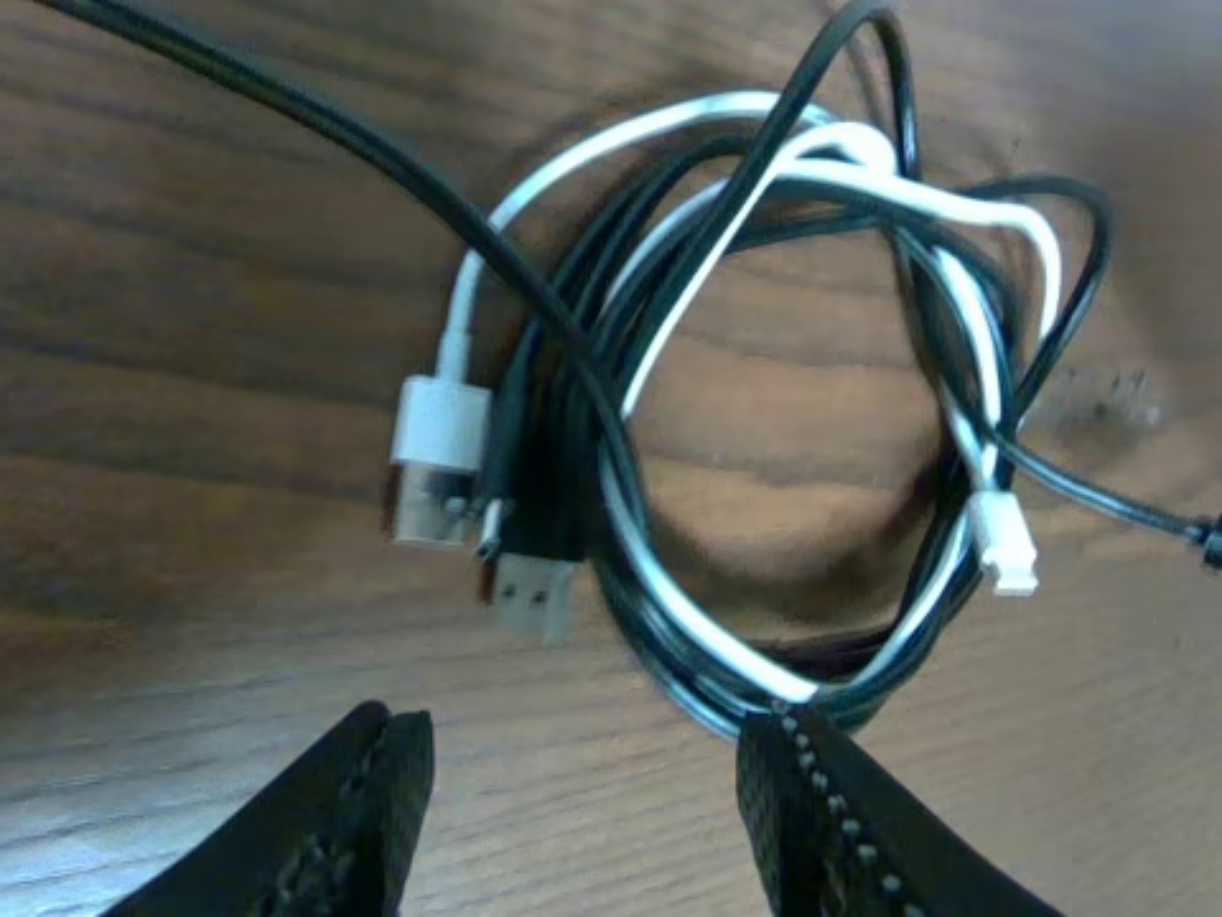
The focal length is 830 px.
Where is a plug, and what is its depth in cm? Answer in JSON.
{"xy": [439, 441], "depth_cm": 13.1}
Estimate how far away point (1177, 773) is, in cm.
26.3
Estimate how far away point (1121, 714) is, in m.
0.246
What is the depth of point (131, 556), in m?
0.113
